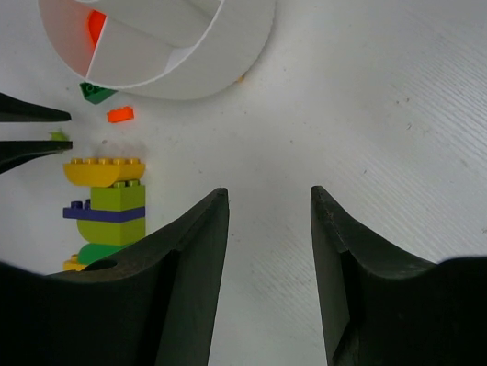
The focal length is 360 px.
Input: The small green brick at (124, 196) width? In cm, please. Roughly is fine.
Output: About 2 cm, judging by the image.
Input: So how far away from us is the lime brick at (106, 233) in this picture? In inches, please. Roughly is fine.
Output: The camera is 12 in from the lime brick at (106, 233).
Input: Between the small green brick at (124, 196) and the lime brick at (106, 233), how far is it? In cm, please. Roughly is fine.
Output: 3 cm or so.
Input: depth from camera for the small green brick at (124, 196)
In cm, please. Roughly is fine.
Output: Roughly 30 cm from the viewpoint.
